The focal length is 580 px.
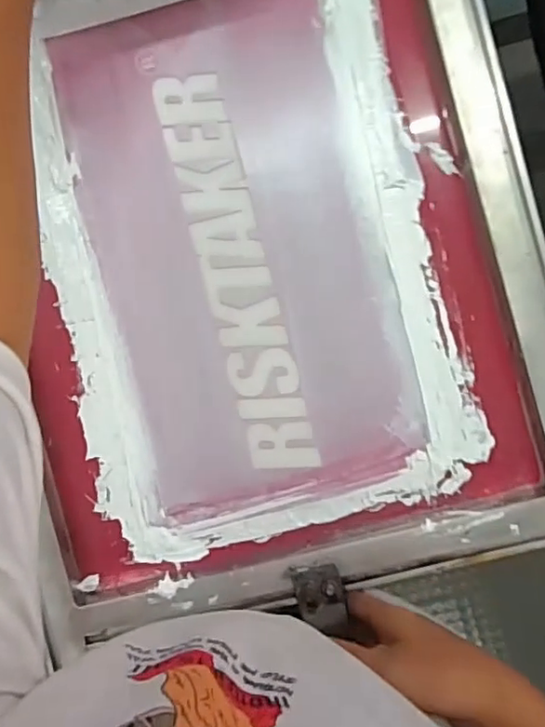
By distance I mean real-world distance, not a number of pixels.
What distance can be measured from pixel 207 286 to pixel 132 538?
228mm

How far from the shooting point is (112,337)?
1.633 feet

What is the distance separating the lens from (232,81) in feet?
1.57

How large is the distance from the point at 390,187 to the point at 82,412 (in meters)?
0.32

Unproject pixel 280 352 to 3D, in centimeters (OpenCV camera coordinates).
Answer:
(0.4, -1.1, 49.7)

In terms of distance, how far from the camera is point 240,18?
475 mm

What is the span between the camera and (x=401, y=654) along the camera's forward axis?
1.327ft

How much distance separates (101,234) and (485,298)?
0.33 m

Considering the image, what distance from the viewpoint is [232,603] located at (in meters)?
0.48

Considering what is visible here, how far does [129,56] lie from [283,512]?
1.343 feet

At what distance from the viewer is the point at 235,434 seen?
50.2 centimetres

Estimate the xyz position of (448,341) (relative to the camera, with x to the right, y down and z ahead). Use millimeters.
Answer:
(144, -20, 495)

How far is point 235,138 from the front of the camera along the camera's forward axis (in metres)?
0.48

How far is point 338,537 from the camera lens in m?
0.50

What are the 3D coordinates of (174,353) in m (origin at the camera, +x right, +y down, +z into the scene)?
(-0.087, -0.010, 0.499)

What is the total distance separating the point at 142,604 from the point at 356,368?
26.4 centimetres

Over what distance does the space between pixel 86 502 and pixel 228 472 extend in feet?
0.41

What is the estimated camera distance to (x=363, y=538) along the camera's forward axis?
482 millimetres
